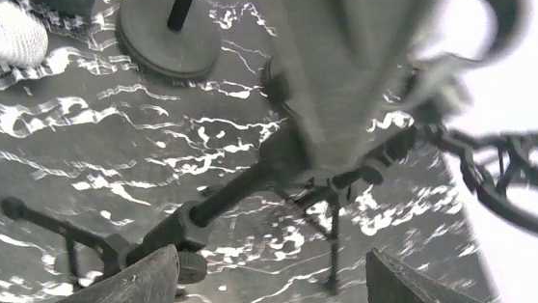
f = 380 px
Input: To push the mic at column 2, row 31 off the farther of the photo's left and right edges, which side of it do I poke, right or left?
Output: left
Input: From the wrist camera's view, if the gripper slides right, is it moving toward or away from the mic?
Output: away from
